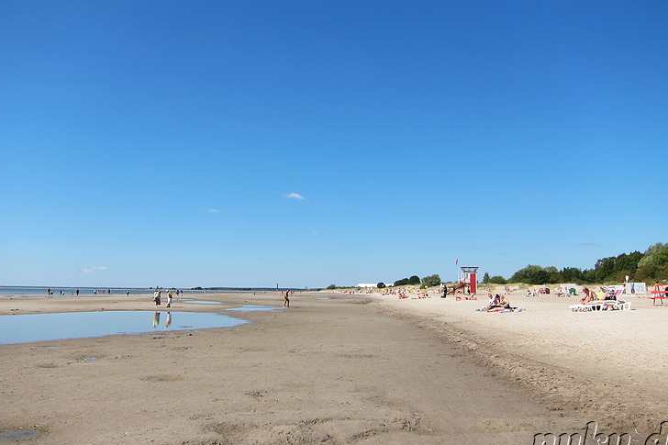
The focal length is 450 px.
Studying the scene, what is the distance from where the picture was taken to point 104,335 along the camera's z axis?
18.2 meters

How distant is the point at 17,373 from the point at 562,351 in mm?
13066

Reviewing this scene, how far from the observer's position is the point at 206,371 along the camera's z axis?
1034 cm

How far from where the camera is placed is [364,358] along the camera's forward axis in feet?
41.0

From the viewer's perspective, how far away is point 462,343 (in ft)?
51.1

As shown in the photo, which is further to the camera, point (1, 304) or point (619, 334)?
point (1, 304)

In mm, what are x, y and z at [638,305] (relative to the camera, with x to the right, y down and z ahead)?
(17878, 4868, 26746)

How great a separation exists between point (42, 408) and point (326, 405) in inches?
178

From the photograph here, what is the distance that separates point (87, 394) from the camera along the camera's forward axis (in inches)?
320

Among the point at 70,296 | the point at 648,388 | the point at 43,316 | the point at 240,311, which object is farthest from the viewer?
the point at 70,296

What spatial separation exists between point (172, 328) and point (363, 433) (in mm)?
17660

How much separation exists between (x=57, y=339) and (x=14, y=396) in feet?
32.6

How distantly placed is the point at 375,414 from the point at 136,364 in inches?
274

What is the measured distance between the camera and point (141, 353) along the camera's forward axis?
1300 cm

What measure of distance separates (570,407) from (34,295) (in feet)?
284

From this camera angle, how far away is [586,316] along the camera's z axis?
19.9 m

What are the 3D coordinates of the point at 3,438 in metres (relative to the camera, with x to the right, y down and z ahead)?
(-4.28, 2.79, 5.84)

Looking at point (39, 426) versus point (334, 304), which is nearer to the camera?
point (39, 426)

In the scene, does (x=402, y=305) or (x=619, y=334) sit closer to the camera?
(x=619, y=334)

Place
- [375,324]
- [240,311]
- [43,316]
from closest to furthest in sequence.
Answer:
[375,324] → [43,316] → [240,311]

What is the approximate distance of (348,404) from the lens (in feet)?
24.6

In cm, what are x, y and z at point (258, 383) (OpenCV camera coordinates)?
(-153, 324, 913)

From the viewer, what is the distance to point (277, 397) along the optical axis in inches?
312
